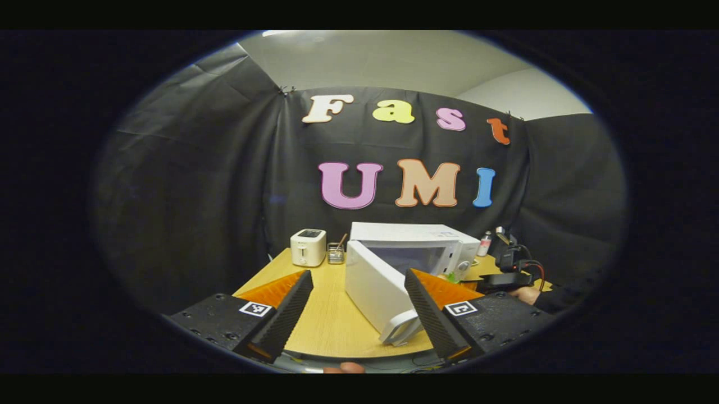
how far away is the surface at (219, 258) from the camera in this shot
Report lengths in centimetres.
61.3

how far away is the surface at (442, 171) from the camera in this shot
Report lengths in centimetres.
88.0

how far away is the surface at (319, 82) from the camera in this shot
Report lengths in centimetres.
117.0

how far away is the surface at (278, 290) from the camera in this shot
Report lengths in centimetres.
9.9

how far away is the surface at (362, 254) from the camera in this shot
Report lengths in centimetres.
39.9

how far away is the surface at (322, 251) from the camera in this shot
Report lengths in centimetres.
78.0

